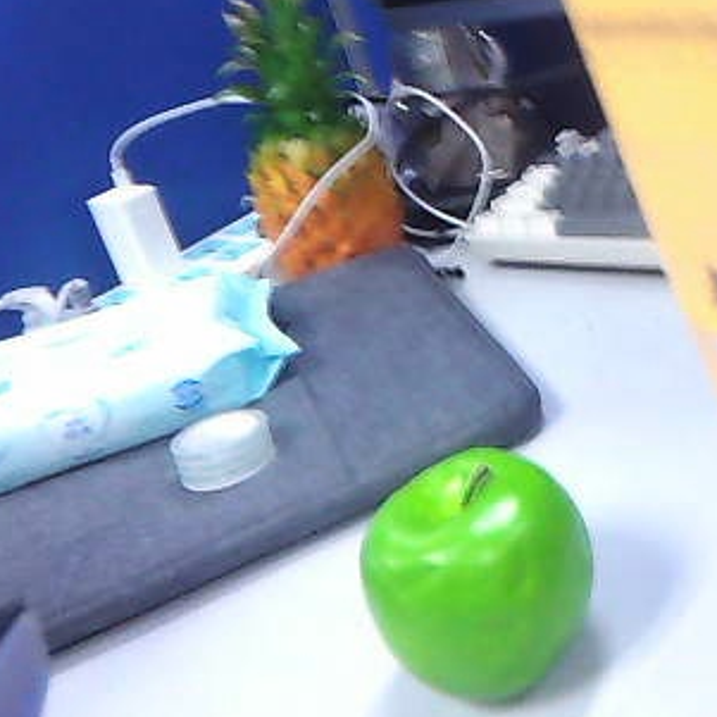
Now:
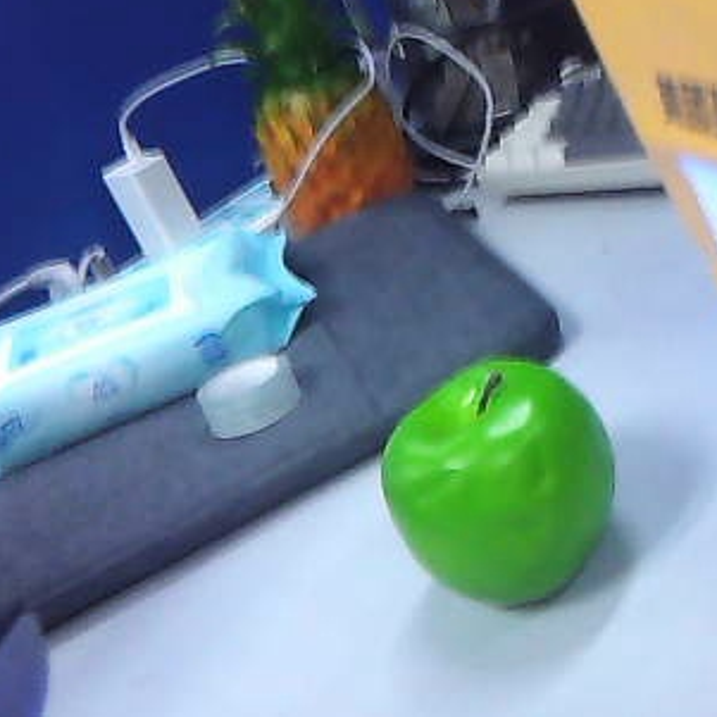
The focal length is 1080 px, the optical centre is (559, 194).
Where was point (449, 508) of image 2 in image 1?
[427, 603]
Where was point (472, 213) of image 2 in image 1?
[458, 273]
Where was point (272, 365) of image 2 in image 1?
[249, 419]
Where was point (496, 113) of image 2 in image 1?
[490, 175]
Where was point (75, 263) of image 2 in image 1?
[54, 292]
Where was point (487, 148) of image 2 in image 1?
[478, 210]
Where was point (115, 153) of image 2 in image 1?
[102, 180]
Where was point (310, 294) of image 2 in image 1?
[292, 348]
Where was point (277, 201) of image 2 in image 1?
[262, 242]
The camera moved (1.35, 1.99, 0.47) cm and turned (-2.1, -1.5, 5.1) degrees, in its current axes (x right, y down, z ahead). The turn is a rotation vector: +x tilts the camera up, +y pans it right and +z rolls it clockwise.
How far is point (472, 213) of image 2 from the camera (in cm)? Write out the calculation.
In image 1: (458, 273)
Lens distortion: small
With the camera's turn undone = (458, 273) rotated by (2.1, 1.5, -5.1) degrees = (492, 241)
Disparity in y = 241 - 213 = 28 px
Pixels from centre = 241 - 194 = 47 px
Depth = (focal length × move down - pixels from centre × move ahead) / disparity = (1080 × 1.99 - 47 × 0.47) / 28 = (2149.2 - 22.09) / 28 = 2127.11 / 28 = 76.0 cm
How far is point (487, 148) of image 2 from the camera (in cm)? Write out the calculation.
In image 1: (478, 210)
Lens distortion: small
With the camera's turn undone = (478, 210) rotated by (2.1, 1.5, -5.1) degrees = (506, 176)
Disparity in y = 176 - 148 = 28 px
Pixels from centre = 176 - 194 = -18 px
Depth = (focal length × move down - pixels from centre × move ahead) / disparity = (1080 × 1.99 - (-18) × 0.47) / 28 = (2149.2 - (-8.46)) / 28 = 2157.66 / 28 = 77.1 cm
